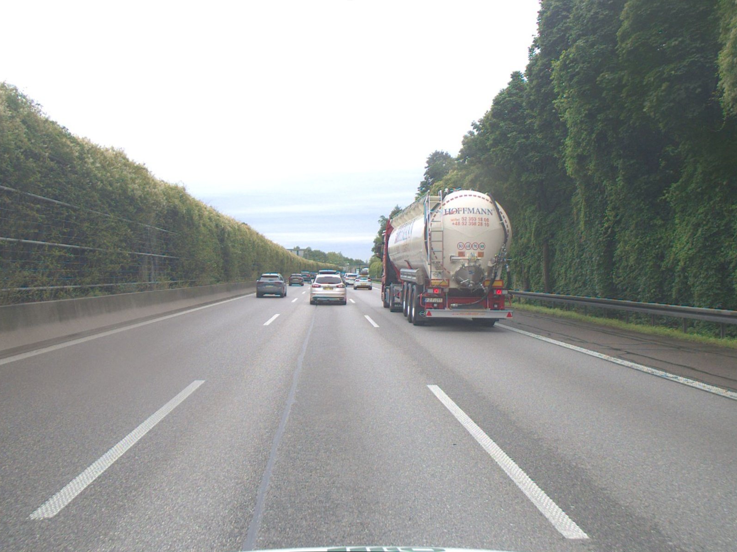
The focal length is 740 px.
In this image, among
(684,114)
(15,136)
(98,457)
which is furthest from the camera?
(684,114)

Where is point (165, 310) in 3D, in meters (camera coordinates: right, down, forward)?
(-7.19, 1.15, 26.12)

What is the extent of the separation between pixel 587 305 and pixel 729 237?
327 inches

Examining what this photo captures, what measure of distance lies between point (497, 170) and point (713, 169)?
21.7 meters

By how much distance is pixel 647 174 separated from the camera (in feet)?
81.9

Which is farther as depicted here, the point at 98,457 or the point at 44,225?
the point at 44,225

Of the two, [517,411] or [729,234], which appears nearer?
[517,411]

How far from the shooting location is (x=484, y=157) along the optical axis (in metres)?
39.9

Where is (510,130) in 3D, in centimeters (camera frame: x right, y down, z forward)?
(681, -668, 3593)

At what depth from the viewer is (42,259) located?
17420 mm

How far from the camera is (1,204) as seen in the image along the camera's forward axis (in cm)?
1464

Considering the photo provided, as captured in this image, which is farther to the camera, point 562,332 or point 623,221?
point 623,221

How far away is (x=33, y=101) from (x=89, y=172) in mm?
2978

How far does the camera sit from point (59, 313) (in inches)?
638

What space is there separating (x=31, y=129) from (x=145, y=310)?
8465 millimetres

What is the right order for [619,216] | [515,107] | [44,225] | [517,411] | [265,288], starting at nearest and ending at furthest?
[517,411] < [44,225] < [619,216] < [515,107] < [265,288]

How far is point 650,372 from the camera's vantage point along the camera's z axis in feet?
39.6

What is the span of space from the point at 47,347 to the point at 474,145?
3062cm

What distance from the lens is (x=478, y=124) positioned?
40749 millimetres

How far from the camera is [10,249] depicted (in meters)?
15.3

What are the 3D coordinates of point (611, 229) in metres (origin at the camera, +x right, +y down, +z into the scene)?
(8.78, -1.60, 27.16)

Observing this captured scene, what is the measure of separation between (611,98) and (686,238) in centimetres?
477

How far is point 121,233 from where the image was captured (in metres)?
22.7
